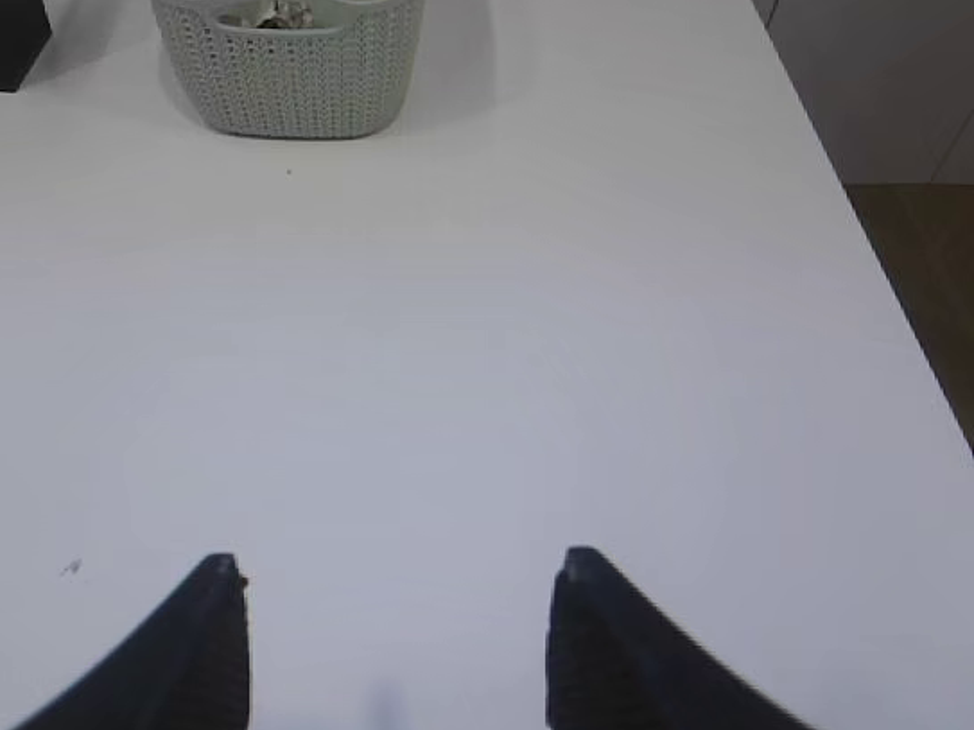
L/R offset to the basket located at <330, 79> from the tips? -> Should be 2.7 cm left.
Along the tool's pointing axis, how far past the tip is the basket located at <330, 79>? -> 41.7 cm forward.
